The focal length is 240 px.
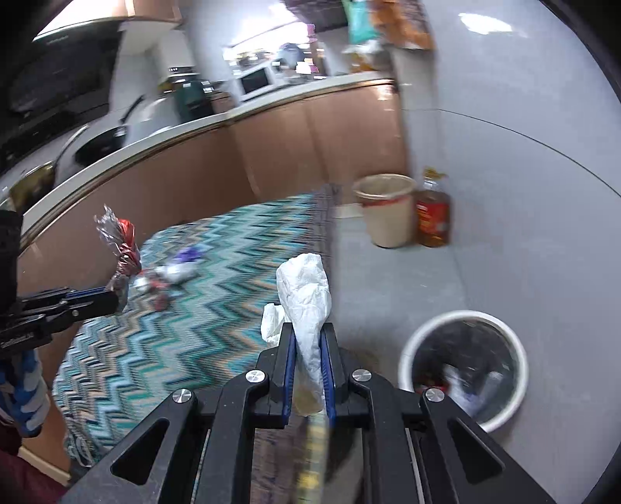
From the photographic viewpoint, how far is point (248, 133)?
1.147m

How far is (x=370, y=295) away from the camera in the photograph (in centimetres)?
87.9

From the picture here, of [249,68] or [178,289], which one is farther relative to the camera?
[249,68]

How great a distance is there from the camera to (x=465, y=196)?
2.114 ft

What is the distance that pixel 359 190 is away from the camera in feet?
3.340

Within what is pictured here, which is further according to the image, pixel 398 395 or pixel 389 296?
pixel 389 296

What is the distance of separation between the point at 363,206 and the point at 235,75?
1505 mm

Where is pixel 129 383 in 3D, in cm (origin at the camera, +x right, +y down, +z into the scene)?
(-24.2, 15.5, 23.0)

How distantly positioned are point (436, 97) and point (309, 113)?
621mm

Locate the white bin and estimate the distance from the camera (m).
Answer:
(403, 365), 0.373 m

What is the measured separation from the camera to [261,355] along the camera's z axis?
3.65 inches

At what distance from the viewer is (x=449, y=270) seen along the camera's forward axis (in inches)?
33.56

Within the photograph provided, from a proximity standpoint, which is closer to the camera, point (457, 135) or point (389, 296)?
point (457, 135)

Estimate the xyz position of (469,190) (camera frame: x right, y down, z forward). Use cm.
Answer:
(51.6, -25.0, 59.8)

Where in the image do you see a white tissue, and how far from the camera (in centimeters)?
(306, 295), 12.0 centimeters

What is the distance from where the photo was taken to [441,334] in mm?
417

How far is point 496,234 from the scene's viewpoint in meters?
0.444

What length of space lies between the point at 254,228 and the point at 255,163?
0.983 m

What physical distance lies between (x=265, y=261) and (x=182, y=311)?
151mm
